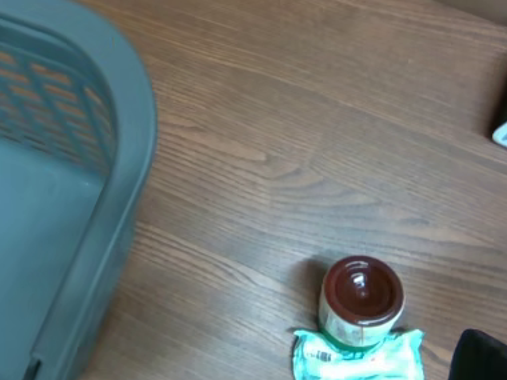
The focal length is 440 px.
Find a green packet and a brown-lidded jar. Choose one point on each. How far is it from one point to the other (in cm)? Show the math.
Green packet: pixel (376, 374), depth ≈ 40.8 cm
Brown-lidded jar: pixel (362, 296), depth ≈ 36.3 cm
Gap in the image plane ≈ 8.9 cm
Depth gap = 40.8 - 36.3 = 4.5 cm
Distance = sqrt(gap in the image plane^2 + depth gap^2) = sqrt(8.9^2 + 4.5^2) = 10.0 cm
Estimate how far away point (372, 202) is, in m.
0.468
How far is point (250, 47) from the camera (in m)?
0.502
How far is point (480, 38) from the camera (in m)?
0.499
